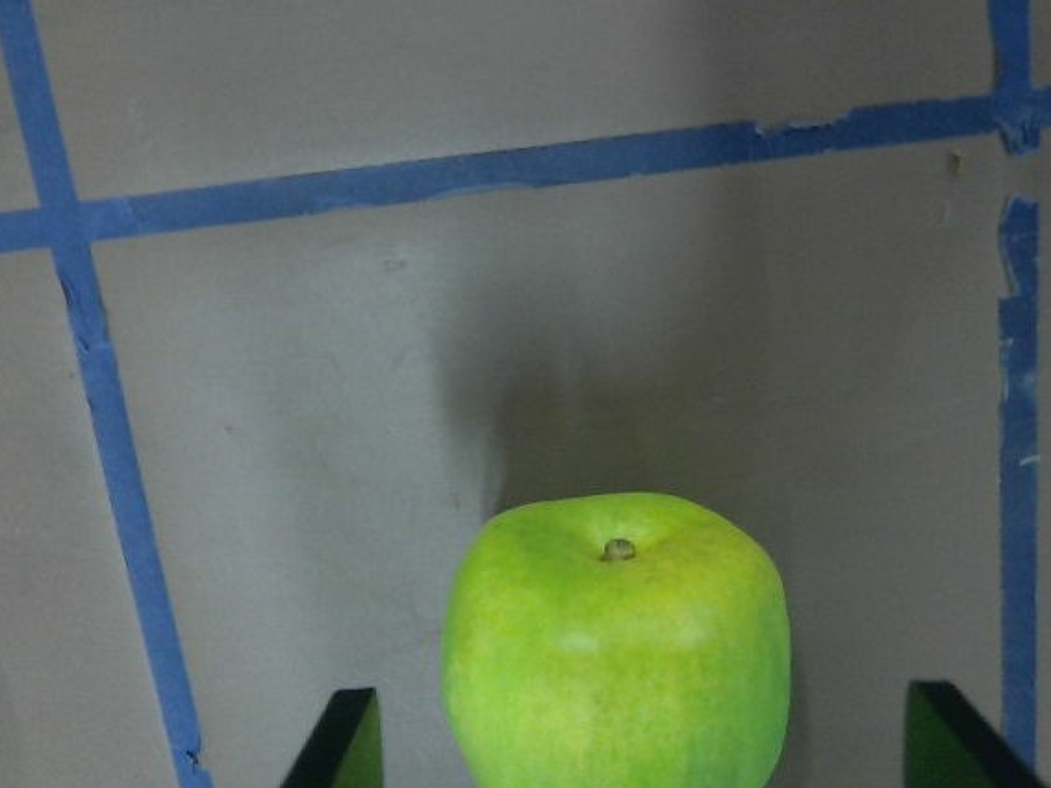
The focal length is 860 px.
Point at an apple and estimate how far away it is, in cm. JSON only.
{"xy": [616, 681], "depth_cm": 17.3}
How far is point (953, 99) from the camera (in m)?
0.21
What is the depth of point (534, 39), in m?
0.20
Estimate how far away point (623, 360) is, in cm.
22.1
